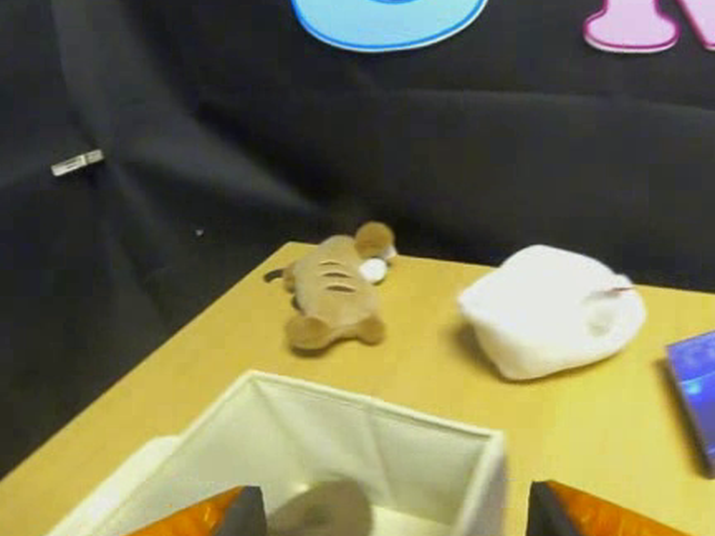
does the camera sit more than 480 mm from the white fabric storage box located at <355, 411>
Write 1 for yes and 0 for no. -> 0
depth of the small brown plush toy located at <335, 291> -> 644 mm
What depth would a depth sensor at the camera report for the spot at pixel <429, 336>? -> 628 mm
Give me the direct distance from the small brown plush toy located at <335, 291> to the white fabric storage box located at <355, 411>. -> 326 mm
